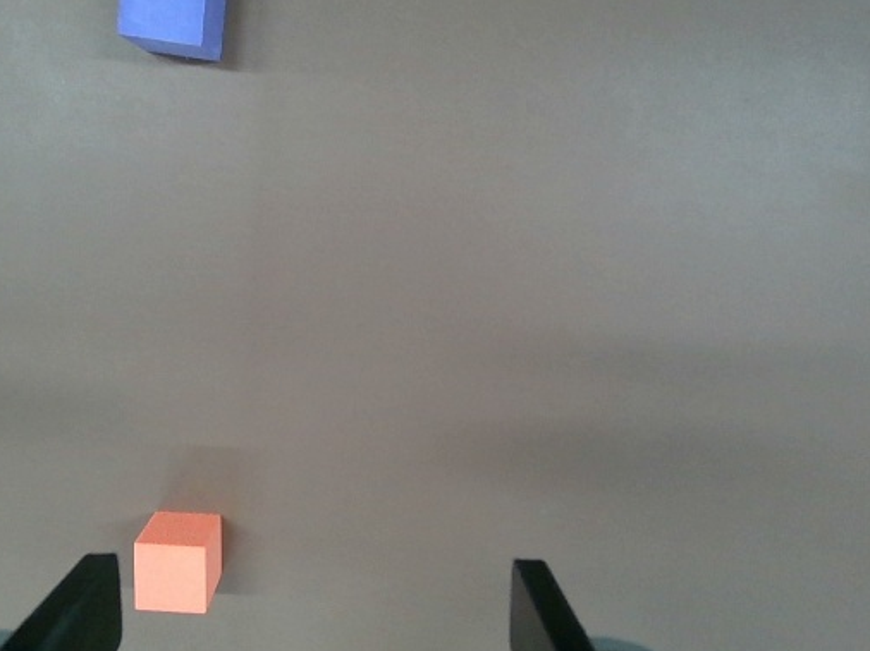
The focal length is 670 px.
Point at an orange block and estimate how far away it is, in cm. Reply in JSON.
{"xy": [176, 560], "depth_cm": 55.0}
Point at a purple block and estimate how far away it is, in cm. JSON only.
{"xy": [172, 2], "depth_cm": 46.0}
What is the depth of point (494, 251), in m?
0.556
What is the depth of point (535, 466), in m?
0.597
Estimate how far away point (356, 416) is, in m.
0.587
